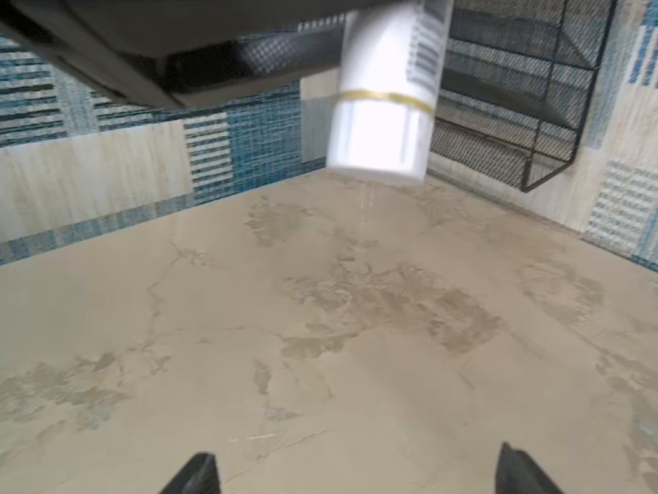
If you pan a magnifier downward starting at the photo's top edge, which of the white cylindrical tube or the small translucent round cap at (380, 137) does it pass over first? Answer: the white cylindrical tube
Were the photo printed and hung upside down on a wall, which of the white cylindrical tube or the small translucent round cap at (380, 137) would be seen nearer the ceiling? Answer: the small translucent round cap
